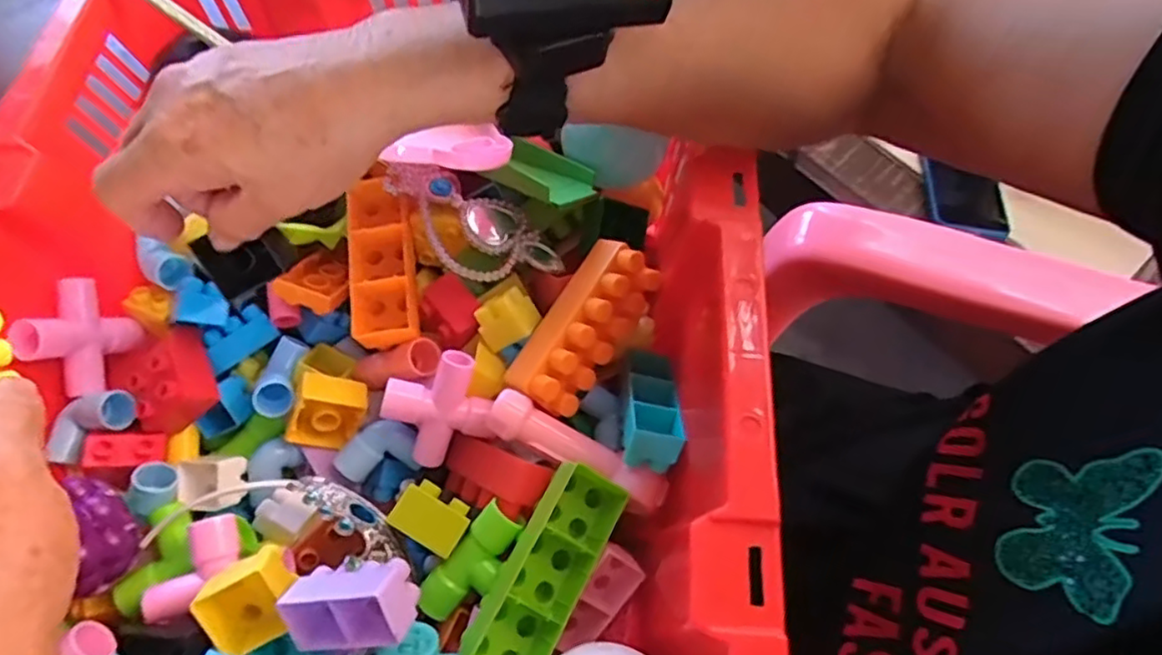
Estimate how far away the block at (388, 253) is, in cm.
34.1
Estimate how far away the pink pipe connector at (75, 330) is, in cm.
32.1
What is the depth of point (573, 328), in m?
0.307
